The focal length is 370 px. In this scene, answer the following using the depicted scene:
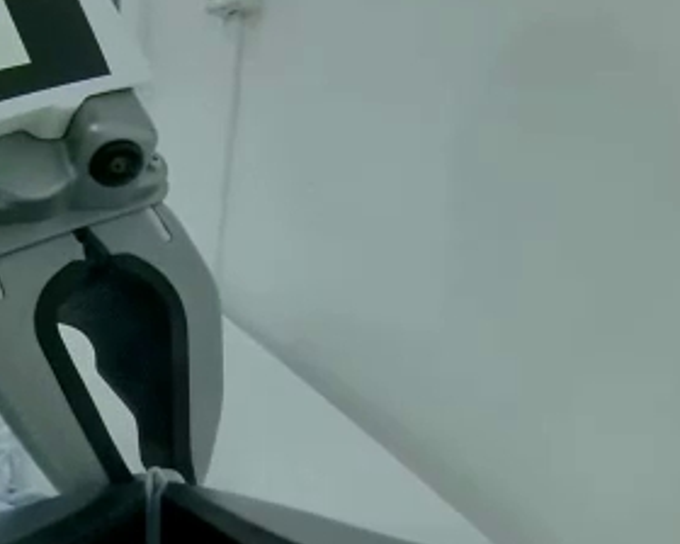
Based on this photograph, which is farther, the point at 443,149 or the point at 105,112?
the point at 443,149

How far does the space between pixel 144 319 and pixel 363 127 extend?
0.383 metres

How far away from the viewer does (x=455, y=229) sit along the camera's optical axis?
0.404 m

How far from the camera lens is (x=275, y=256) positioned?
0.540 metres

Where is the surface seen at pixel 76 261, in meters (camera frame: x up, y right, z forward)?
(0.006, -0.087, 0.102)

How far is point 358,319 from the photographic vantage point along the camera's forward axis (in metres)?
0.476

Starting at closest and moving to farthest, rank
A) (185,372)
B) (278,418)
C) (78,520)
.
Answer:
(78,520) → (185,372) → (278,418)

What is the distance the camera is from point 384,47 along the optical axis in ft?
1.352

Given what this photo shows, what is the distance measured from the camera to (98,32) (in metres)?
0.100

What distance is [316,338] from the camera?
51.3 cm

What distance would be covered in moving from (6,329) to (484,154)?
1.336 ft

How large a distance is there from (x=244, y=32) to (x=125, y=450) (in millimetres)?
586

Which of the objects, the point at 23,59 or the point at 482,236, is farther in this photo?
the point at 482,236

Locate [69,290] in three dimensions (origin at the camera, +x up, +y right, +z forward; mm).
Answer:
(-5, -88, 98)

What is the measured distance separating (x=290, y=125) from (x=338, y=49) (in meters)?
0.115

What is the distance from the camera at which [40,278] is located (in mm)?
91

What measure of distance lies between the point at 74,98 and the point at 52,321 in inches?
3.00

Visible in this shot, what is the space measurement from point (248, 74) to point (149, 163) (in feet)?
1.563

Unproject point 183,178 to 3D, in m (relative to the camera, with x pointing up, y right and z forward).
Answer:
(0.182, -0.277, 0.638)

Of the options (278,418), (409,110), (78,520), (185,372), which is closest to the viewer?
(78,520)

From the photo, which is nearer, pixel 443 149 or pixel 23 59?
pixel 23 59

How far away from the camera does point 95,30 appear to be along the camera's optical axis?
99 millimetres

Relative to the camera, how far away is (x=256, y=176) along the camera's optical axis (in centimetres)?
54.3
